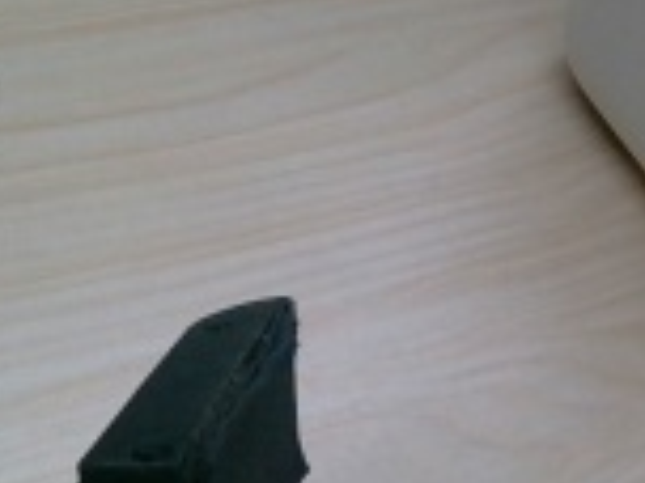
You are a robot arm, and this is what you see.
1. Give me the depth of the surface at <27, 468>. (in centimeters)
I'd estimate 19.4 cm.
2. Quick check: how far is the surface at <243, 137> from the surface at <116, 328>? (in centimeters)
Around 6.8 cm.
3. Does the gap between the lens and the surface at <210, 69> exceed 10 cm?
Yes.
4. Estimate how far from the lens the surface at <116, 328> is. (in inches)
Looks like 8.5 in.
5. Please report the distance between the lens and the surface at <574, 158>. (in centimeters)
About 26.4 cm.
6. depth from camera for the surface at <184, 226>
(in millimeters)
About 238 mm.
